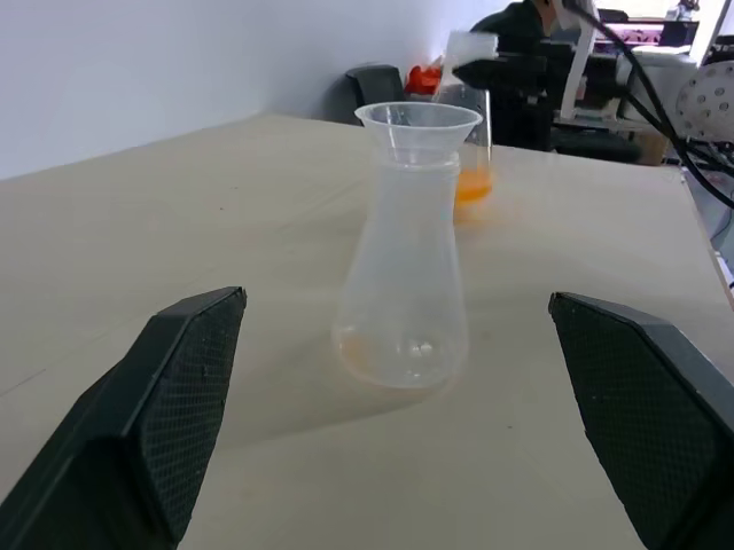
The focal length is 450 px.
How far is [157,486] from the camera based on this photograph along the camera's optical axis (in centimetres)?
6.2

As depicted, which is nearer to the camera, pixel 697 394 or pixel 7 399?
pixel 697 394

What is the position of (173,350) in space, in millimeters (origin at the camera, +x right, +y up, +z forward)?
(-29, -11, 67)

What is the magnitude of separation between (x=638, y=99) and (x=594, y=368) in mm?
321

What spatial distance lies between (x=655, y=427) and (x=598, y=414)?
0.052ft

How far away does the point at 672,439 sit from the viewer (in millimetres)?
64

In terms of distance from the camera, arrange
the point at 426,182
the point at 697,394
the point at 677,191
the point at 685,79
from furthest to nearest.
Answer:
the point at 677,191, the point at 685,79, the point at 426,182, the point at 697,394

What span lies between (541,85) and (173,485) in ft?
1.20

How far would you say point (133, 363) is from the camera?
6.5 cm

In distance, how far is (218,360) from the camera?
0.277 feet

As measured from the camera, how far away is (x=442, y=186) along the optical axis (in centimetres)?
22.3

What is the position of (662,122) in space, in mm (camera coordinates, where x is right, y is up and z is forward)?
(211, 111, 318)

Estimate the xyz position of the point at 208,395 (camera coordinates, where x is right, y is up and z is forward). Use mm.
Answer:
(-28, -21, 78)

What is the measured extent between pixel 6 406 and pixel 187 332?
0.26 meters

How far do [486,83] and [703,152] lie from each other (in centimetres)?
16.6

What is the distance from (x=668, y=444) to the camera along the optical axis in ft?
0.21

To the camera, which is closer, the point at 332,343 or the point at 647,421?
the point at 647,421

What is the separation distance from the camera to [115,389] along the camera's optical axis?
0.200 ft

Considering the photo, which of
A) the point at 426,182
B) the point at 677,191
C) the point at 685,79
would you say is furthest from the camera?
the point at 677,191

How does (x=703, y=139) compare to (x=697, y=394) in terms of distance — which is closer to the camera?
(x=697, y=394)

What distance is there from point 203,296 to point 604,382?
0.08 m

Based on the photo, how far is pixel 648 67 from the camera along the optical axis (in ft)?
1.04

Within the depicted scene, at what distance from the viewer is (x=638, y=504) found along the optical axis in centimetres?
7.1
